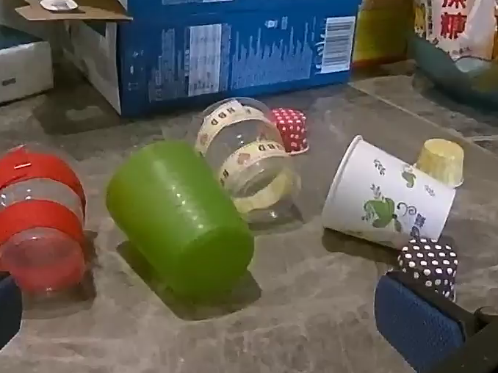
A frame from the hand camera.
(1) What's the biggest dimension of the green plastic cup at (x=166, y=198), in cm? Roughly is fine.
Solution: 10 cm.
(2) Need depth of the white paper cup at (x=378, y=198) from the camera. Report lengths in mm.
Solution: 342 mm.
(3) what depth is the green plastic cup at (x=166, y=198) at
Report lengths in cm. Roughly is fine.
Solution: 32 cm.
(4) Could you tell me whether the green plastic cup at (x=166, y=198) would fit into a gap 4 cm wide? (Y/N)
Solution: N.
